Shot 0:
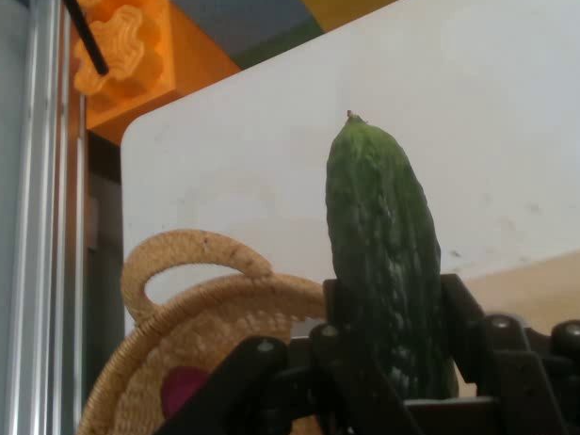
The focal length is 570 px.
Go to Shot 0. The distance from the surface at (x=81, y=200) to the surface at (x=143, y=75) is eighteen centimetres.
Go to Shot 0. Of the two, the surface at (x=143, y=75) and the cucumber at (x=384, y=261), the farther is the surface at (x=143, y=75).
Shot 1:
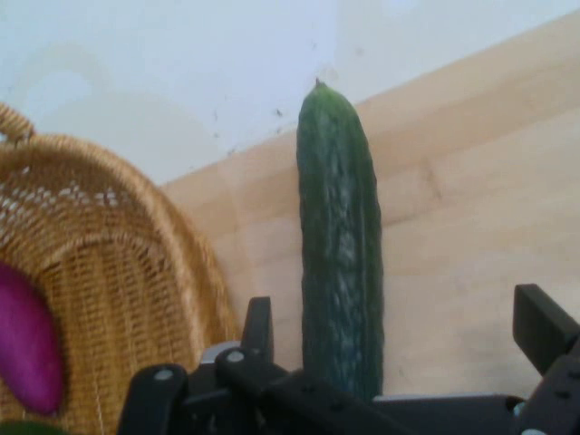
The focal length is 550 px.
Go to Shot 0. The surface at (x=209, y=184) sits fifty-four centimetres from the camera.
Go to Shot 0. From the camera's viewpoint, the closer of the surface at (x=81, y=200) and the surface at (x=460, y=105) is the surface at (x=460, y=105).
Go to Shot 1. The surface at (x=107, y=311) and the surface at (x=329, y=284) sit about seventeen centimetres from each other.
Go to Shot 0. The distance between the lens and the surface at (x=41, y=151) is sixty-seven centimetres.
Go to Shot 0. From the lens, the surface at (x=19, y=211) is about sixty-five centimetres away.
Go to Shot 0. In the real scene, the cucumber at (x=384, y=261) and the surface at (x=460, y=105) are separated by thirty-two centimetres, point to point.
